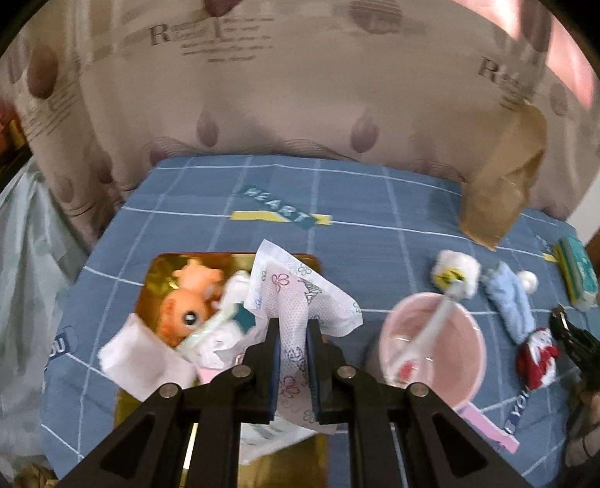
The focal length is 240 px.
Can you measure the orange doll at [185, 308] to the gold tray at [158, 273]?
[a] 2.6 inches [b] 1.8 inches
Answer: [a] 2.6 inches
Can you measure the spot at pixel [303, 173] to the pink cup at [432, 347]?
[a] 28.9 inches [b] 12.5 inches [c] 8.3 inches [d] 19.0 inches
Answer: [b] 12.5 inches
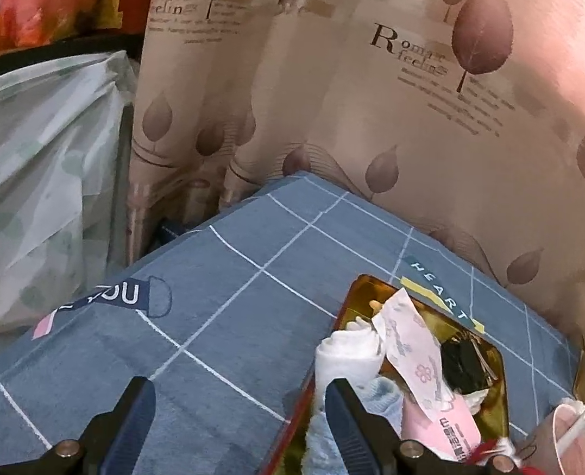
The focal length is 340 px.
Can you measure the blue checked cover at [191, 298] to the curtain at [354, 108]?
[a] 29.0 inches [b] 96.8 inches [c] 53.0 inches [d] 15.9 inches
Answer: [d] 15.9 inches
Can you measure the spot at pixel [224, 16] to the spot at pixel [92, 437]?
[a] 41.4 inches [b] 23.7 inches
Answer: [b] 23.7 inches
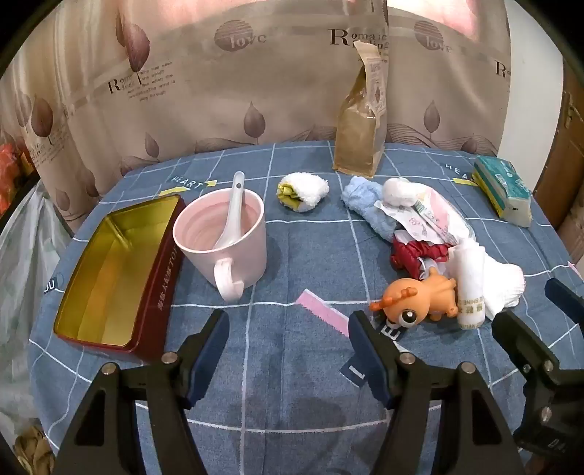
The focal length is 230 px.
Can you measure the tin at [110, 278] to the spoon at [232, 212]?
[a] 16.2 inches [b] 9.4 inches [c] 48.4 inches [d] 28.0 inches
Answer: [b] 9.4 inches
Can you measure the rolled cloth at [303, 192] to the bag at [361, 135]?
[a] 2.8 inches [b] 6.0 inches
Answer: [b] 6.0 inches
